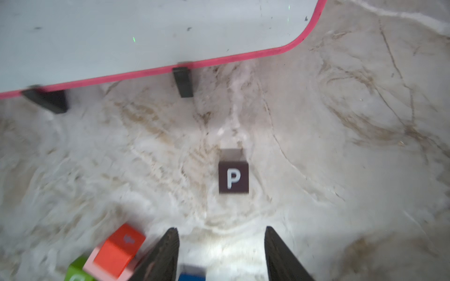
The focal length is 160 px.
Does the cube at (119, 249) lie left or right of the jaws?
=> left
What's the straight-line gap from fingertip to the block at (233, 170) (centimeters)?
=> 6.5 cm
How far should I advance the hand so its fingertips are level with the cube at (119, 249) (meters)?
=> 0.031 m
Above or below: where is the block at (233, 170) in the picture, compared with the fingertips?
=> above
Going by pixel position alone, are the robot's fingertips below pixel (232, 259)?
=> no
